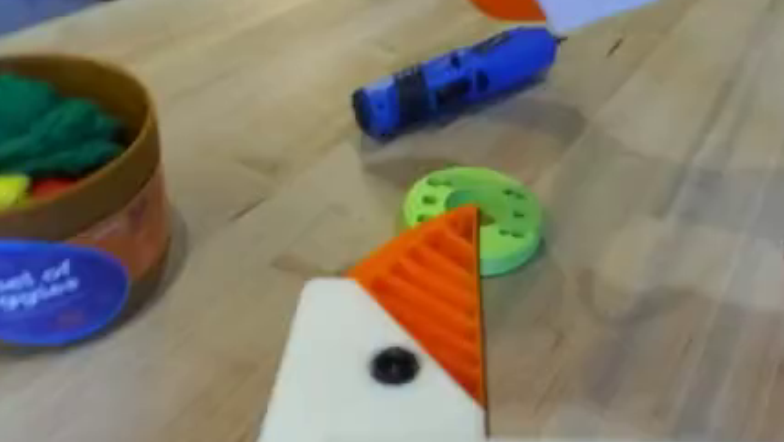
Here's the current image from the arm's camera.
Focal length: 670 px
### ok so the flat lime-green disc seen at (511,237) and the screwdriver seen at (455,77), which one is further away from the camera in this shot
the screwdriver

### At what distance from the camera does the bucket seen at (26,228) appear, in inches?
10.6 inches

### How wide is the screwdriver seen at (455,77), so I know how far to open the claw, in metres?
0.046 metres

